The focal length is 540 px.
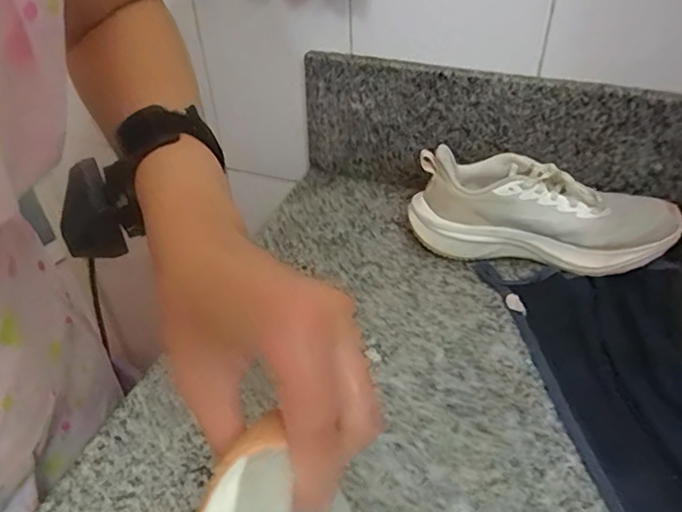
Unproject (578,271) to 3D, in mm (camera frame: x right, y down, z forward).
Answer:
(228, 14, 534)

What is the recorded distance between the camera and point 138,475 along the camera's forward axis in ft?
1.279

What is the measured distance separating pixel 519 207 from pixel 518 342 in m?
0.128

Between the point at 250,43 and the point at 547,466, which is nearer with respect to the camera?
the point at 547,466

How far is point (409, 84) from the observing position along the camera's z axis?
579mm

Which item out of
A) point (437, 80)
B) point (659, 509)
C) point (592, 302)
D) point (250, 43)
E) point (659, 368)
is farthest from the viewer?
point (250, 43)

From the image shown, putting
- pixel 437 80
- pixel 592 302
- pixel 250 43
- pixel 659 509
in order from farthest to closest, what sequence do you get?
pixel 250 43 > pixel 437 80 > pixel 592 302 > pixel 659 509

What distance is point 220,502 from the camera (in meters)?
0.196

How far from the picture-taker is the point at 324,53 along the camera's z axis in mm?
591

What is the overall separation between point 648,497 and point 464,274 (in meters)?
0.233

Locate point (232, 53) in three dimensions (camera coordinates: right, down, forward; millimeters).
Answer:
(-133, -248, 645)

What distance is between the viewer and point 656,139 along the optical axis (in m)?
0.531

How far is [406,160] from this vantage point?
0.638m

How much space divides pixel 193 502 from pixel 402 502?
146 millimetres

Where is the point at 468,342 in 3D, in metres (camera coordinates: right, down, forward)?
(0.112, 0.076, 0.485)

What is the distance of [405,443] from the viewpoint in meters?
0.415

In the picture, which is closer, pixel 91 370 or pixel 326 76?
pixel 91 370

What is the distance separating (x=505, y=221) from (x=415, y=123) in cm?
15.7

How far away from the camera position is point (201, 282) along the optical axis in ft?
0.732

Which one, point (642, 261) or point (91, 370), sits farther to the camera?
point (642, 261)

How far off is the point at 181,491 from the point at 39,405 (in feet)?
0.378

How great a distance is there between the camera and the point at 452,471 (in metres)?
0.397

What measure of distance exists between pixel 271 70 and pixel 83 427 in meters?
0.436
